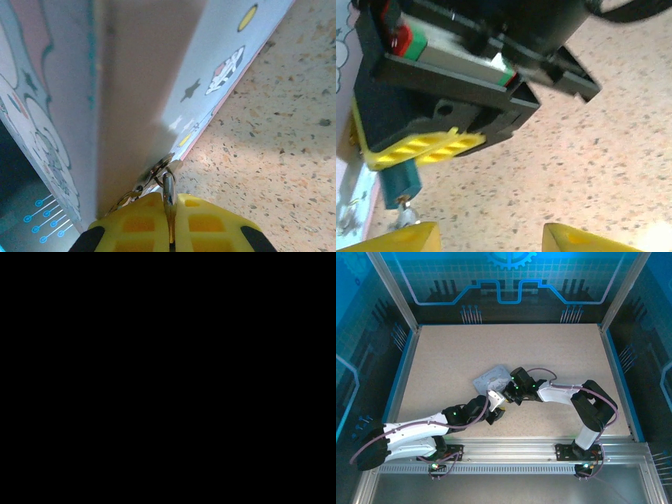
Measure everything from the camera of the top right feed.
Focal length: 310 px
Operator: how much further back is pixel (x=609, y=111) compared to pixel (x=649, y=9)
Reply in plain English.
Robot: Looks like 16 centimetres.
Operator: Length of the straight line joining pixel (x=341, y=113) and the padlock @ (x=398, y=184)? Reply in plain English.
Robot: Roughly 4 centimetres.
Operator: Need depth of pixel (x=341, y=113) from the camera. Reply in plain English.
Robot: I'd say 14 centimetres.
